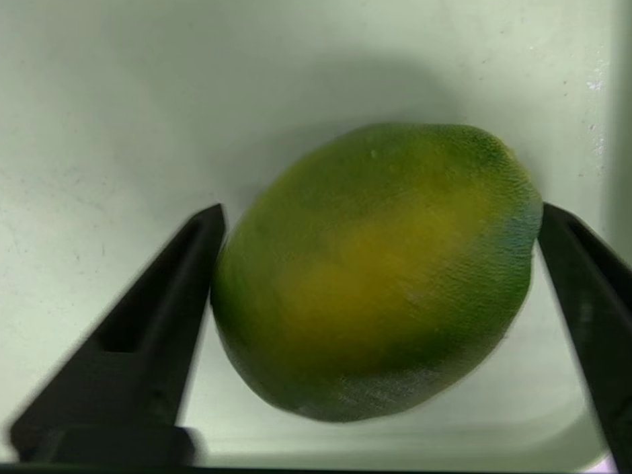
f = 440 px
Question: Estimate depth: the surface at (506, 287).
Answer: It's about 3.0 in away.

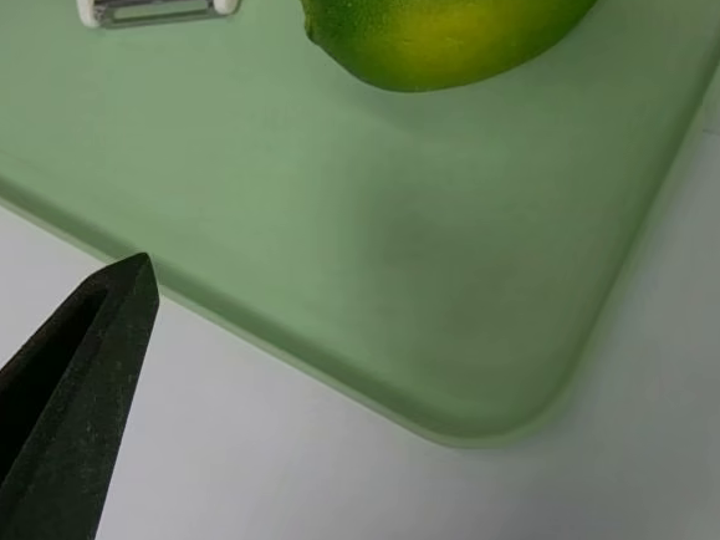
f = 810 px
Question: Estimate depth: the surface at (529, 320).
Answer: It's about 9.1 in away.

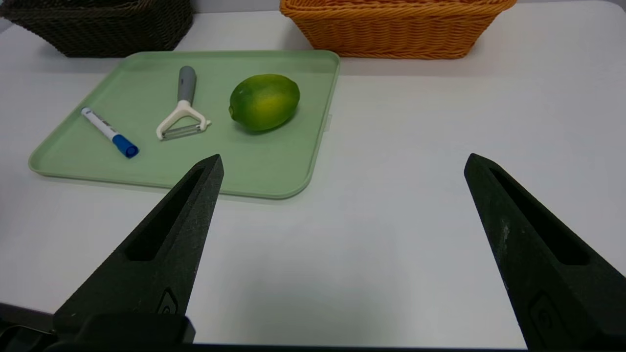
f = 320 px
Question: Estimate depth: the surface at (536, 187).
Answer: It's about 12.1 in away.

